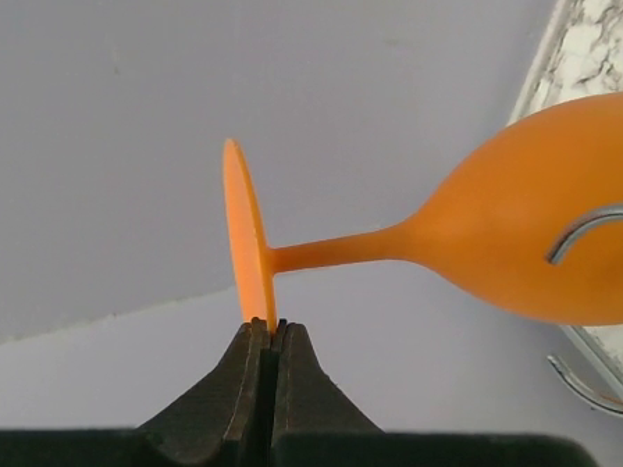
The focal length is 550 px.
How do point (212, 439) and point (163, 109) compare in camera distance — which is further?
point (163, 109)

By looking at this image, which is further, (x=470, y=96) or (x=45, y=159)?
(x=470, y=96)

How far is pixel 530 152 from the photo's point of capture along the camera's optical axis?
14.7cm

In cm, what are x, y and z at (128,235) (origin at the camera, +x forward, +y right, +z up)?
(40.2, -13.6, -0.2)

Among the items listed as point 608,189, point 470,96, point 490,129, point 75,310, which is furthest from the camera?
point 490,129

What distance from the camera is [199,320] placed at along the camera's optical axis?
453 mm

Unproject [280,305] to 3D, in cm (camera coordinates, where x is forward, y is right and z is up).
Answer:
(47.9, -2.8, -6.3)

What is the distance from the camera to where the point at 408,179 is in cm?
48.9

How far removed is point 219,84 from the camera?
0.358m

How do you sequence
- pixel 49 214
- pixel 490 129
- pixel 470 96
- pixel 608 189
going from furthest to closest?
1. pixel 490 129
2. pixel 470 96
3. pixel 49 214
4. pixel 608 189

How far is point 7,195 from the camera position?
34.4cm

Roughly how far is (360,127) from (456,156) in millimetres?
112

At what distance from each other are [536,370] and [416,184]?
19.1cm

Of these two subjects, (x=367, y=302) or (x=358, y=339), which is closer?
(x=358, y=339)

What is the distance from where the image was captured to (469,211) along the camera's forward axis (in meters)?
0.146

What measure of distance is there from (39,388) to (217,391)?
356 millimetres

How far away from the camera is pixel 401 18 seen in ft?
1.253

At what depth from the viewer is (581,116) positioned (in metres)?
0.152

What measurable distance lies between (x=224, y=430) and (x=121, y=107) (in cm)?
30.3

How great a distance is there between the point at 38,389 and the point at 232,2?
0.300 meters

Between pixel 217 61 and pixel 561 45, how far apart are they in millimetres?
253

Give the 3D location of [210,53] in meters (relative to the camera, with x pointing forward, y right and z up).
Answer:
(0.343, -0.063, 0.111)

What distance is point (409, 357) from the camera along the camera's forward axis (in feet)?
1.482
